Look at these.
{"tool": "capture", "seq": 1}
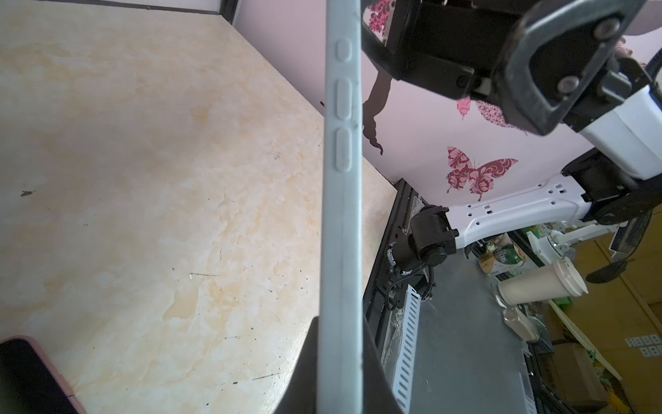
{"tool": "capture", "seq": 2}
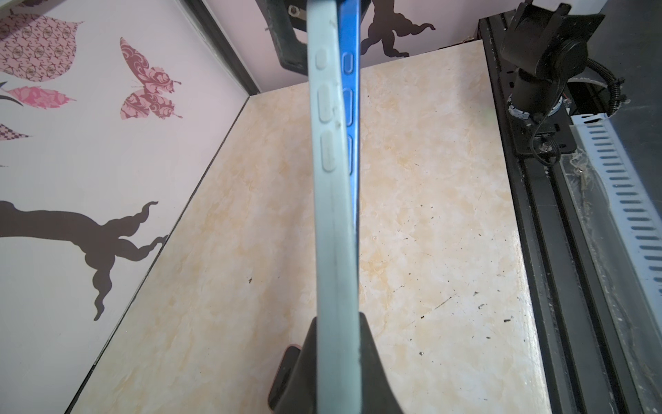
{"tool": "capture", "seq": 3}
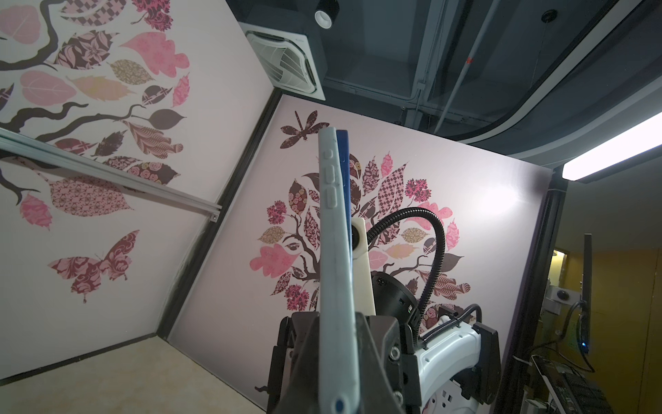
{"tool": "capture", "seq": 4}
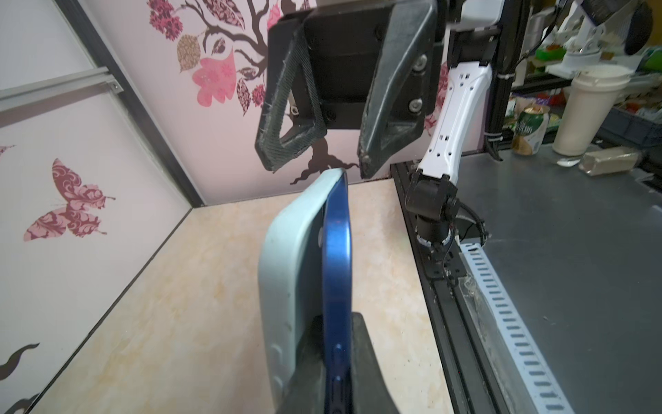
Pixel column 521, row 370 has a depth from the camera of 308 millimetres.
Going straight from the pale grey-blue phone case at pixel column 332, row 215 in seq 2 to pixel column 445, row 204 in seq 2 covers 348 millimetres.
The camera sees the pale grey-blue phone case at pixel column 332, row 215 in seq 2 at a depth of 60 millimetres.
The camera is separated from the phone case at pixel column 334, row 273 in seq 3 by 70 millimetres.
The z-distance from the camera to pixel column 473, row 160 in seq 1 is 659 millimetres.
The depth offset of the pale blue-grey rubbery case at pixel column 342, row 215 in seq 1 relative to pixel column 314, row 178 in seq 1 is -459 millimetres.
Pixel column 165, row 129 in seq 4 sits 743 millimetres from the camera.
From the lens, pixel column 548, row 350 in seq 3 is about 612 millimetres away.
